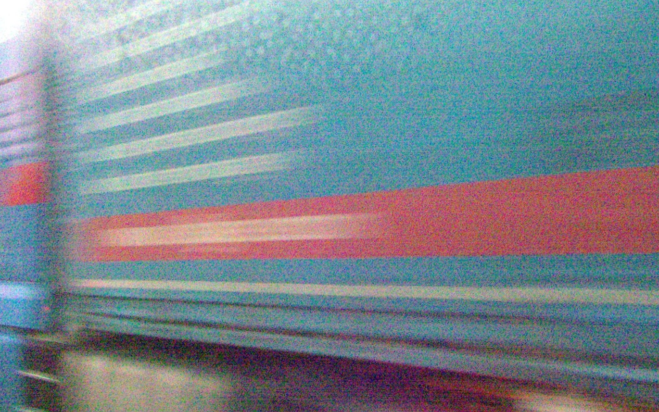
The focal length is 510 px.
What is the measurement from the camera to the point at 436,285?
6.76 ft

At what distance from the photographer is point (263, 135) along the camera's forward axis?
2.75m

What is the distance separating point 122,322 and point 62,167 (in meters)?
1.18

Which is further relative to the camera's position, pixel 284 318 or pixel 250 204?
pixel 250 204

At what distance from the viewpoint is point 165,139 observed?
3.15m

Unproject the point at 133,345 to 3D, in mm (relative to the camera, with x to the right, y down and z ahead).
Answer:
(-1351, 924, 3454)

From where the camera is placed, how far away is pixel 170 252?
3064mm

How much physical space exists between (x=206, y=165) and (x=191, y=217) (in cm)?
31

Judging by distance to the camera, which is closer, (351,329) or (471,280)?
(471,280)

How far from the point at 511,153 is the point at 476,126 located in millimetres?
185

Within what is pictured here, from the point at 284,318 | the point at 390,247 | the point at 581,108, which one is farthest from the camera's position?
the point at 284,318

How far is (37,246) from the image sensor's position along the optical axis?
12.8 ft

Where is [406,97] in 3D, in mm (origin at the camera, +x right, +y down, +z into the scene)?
(341, -457, 2304)

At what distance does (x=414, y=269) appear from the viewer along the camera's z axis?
2.22 metres

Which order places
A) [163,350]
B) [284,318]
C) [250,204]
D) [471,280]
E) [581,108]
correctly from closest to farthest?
[581,108] → [471,280] → [284,318] → [250,204] → [163,350]

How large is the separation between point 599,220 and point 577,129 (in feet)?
1.09

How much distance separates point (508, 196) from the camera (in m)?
2.04

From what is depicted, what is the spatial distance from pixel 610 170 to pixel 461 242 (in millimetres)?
594

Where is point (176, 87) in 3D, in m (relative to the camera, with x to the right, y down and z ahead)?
(-0.91, -0.67, 3.11)

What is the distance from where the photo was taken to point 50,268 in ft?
12.4

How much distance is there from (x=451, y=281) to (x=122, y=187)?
231cm

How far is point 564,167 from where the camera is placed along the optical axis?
1950 mm
